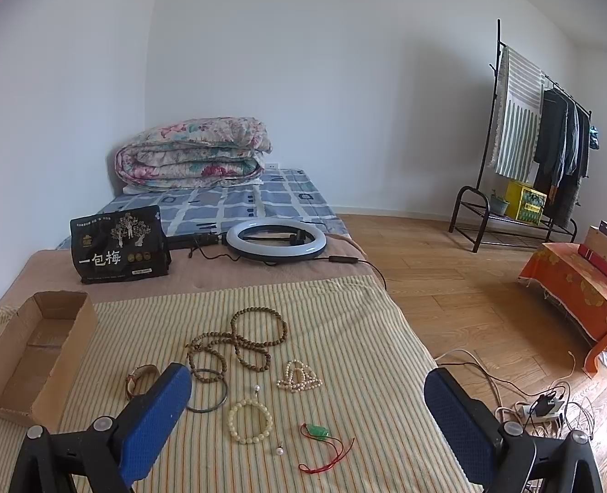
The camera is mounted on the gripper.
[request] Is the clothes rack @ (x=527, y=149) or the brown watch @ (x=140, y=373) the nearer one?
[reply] the brown watch
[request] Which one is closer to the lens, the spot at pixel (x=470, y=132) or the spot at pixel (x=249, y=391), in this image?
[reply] the spot at pixel (x=249, y=391)
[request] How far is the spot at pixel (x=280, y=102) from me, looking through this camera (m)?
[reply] 1.57 m
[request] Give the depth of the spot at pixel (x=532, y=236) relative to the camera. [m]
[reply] 2.11 m
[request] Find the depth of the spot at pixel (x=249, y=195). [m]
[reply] 1.16 m
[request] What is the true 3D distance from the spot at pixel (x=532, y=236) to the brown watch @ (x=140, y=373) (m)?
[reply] 3.08 m
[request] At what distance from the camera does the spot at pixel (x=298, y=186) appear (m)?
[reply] 1.35 m
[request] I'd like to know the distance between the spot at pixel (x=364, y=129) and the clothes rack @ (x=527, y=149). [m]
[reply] 1.22 m
